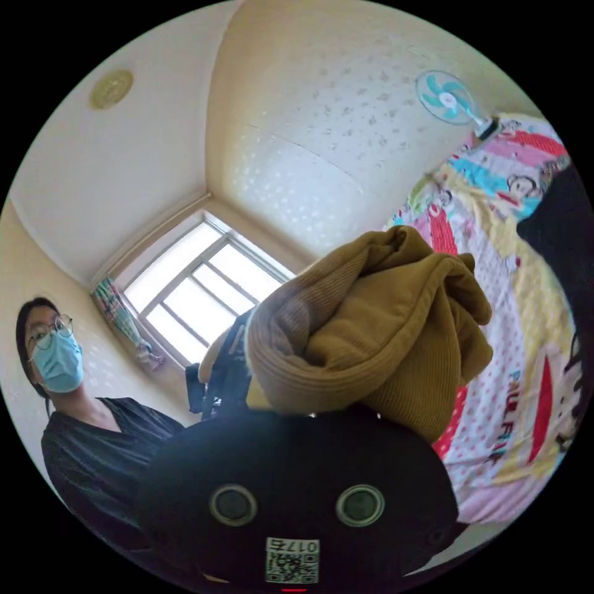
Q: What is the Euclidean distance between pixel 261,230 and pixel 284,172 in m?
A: about 1.03 m
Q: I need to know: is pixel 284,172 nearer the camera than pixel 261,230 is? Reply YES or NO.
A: YES
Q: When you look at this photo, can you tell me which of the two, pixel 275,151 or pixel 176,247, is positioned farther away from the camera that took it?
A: pixel 176,247
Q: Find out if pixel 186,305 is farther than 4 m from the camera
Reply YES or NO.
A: NO
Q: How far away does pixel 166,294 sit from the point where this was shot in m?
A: about 1.93 m
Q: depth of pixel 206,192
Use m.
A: about 2.09 m
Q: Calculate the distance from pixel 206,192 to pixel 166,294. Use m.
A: about 1.60 m
